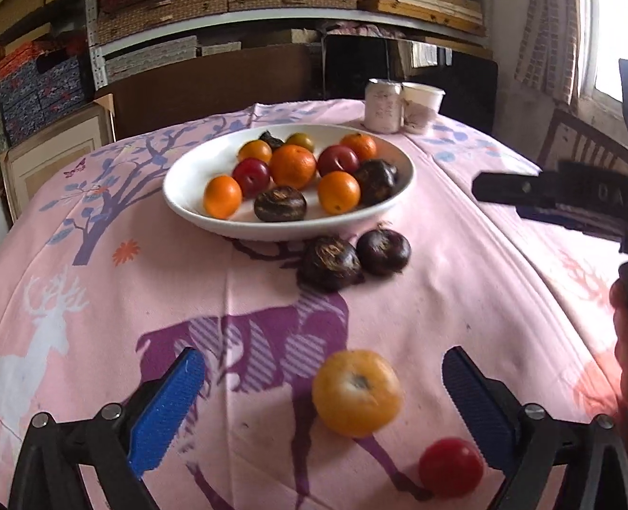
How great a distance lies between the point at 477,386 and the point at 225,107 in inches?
47.65

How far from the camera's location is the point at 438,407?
133 mm

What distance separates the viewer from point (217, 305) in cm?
18.9

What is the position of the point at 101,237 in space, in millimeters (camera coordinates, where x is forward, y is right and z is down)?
(252, -225, -22)

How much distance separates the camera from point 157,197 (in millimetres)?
300

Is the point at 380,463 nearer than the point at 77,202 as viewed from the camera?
Yes

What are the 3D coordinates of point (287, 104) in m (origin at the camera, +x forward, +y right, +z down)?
(0.589, -0.061, -0.335)

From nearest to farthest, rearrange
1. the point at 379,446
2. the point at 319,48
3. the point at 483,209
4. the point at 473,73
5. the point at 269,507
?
the point at 269,507, the point at 379,446, the point at 483,209, the point at 319,48, the point at 473,73

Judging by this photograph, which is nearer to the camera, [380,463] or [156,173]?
[380,463]

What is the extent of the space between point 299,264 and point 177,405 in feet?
0.480

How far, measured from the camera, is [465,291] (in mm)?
195

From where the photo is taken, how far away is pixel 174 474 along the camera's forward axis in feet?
0.341

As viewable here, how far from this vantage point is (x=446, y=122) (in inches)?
19.83

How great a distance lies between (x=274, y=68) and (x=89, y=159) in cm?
82.7

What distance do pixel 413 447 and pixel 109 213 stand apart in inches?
14.62

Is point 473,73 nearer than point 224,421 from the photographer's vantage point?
No

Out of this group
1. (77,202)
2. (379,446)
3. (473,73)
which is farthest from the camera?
(473,73)

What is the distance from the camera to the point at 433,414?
0.130 m

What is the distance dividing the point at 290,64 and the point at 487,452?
1257 mm

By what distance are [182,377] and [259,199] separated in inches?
6.74

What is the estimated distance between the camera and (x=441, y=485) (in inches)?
3.44

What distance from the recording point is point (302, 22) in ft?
3.307

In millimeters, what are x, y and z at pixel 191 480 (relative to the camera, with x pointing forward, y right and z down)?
(103, -62, 110)
